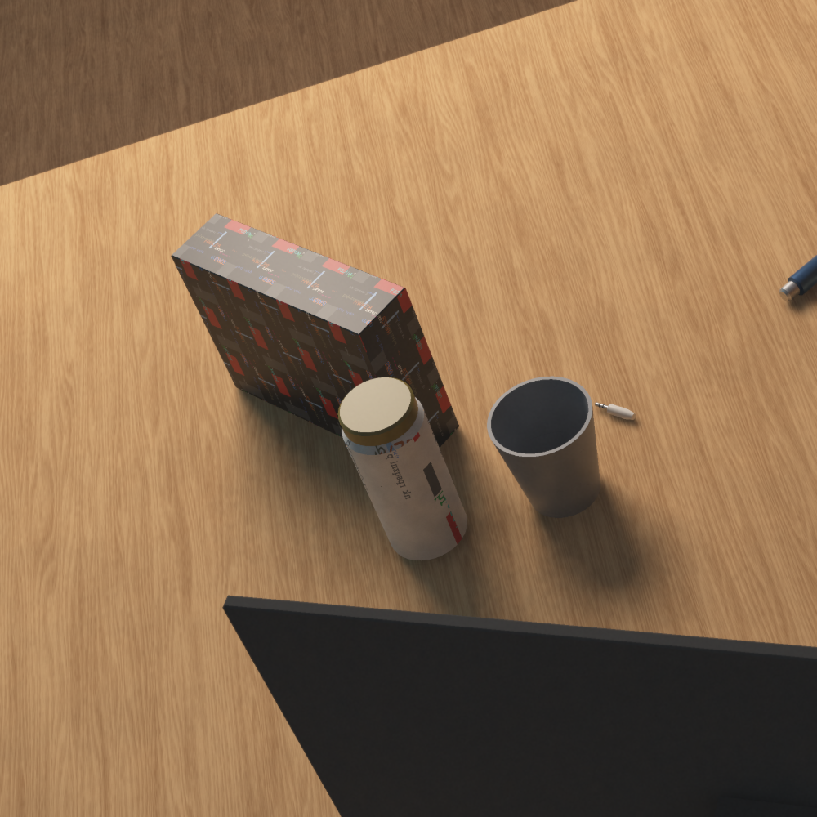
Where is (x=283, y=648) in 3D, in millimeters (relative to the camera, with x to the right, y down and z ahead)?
(-65, 124, 1012)

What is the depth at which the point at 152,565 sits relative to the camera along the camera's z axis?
1.607 meters

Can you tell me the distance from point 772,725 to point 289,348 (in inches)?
29.11

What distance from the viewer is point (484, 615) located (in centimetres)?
147.4

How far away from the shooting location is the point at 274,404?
1.694 meters

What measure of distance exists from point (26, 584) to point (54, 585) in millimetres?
27

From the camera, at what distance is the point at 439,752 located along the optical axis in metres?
1.046

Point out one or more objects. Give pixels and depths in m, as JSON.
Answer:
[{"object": "box", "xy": [305, 324], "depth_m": 1.534}, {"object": "cup", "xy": [542, 429], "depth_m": 1.532}]

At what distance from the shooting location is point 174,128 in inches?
143.69

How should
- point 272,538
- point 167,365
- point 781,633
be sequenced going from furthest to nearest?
point 167,365
point 272,538
point 781,633

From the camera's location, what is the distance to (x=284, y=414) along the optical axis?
5.531 feet

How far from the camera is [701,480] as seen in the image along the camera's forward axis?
1.504 m

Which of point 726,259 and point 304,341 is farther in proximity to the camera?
point 726,259

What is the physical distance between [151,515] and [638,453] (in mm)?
414

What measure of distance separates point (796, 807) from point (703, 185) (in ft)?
2.833

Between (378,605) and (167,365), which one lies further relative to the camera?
(167,365)

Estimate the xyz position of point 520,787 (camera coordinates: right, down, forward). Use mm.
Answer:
(60, 202, 1047)

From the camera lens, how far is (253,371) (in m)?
1.672
